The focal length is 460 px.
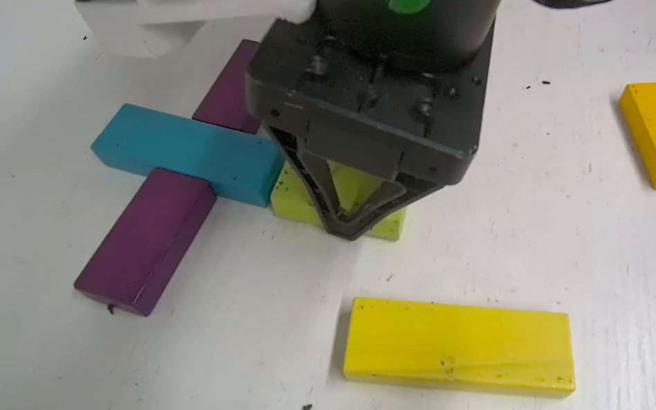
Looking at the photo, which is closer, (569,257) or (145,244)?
(569,257)

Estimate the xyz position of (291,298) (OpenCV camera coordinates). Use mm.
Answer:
(-14, 39, 216)

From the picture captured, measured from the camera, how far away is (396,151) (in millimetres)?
128

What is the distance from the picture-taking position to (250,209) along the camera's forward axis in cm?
24.2

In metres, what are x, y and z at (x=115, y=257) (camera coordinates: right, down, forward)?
(-0.086, 0.020, 0.224)

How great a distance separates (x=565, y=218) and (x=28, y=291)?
0.247 m

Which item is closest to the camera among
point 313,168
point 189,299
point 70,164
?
point 313,168

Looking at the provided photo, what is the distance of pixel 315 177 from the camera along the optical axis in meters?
0.177

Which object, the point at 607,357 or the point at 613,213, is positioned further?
the point at 613,213

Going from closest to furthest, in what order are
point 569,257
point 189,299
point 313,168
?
point 313,168 → point 569,257 → point 189,299

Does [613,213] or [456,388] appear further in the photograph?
[613,213]

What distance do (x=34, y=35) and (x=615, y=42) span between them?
36.6 cm

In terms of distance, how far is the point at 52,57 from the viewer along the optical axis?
1.046 feet

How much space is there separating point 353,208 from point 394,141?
0.074 metres

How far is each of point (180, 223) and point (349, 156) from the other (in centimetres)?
11.7

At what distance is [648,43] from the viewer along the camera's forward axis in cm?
26.1

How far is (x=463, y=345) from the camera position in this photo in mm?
180

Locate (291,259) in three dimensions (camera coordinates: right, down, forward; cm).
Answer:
(-1.4, 2.3, 22.6)

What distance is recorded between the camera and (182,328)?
0.714ft

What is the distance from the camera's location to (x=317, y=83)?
13.0 centimetres

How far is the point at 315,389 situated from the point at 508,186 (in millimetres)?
128

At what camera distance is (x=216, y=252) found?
23.3 centimetres

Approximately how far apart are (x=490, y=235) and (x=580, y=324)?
0.055 meters
